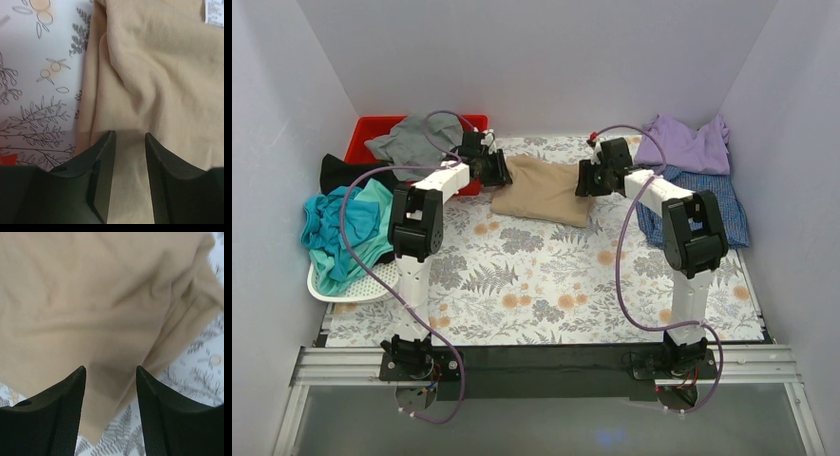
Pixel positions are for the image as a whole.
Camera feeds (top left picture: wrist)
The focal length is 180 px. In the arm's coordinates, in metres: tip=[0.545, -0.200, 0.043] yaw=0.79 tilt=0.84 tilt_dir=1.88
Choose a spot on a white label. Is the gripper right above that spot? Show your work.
White label: at (215, 11)
Going straight down, the gripper lands at: (122, 132)
Offset right in the picture: about 0.104 m
Offset up in the picture: about 0.116 m
Picture right, in the arm's axes = (cos(yaw), sin(yaw)) = (cos(0.79), sin(0.79)) = (0.704, 0.710)
Picture up, in the arm's axes = (-sin(yaw), cos(yaw)) = (-0.710, 0.704)
Move = offset right * picture right + offset up * picture up = 0.104 * (0.704, 0.710) + 0.116 * (-0.710, 0.704) = (-0.009, 0.156) m
New position = tip + move = (0.545, -0.200) + (-0.009, 0.156) = (0.536, -0.044) m
Length of the move = sqrt((-0.009)^2 + 0.156^2) = 0.156 m
Lined up (within 0.02 m)? 0.156 >= 0.02, so no
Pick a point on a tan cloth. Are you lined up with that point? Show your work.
Tan cloth: at (181, 84)
Going straight down, the gripper lands at: (122, 132)
Offset right in the picture: about 0.060 m
Offset up in the picture: about 0.041 m
Picture right, in the arm's axes = (cos(yaw), sin(yaw)) = (cos(0.79), sin(0.79)) = (0.704, 0.710)
Picture up, in the arm's axes = (-sin(yaw), cos(yaw)) = (-0.710, 0.704)
Move = offset right * picture right + offset up * picture up = 0.060 * (0.704, 0.710) + 0.041 * (-0.710, 0.704) = (0.013, 0.071) m
New position = tip + move = (0.545, -0.200) + (0.013, 0.071) = (0.558, -0.129) m
Length of the move = sqrt(0.013^2 + 0.071^2) = 0.072 m
Lined up (within 0.02 m)? 0.072 >= 0.02, so no
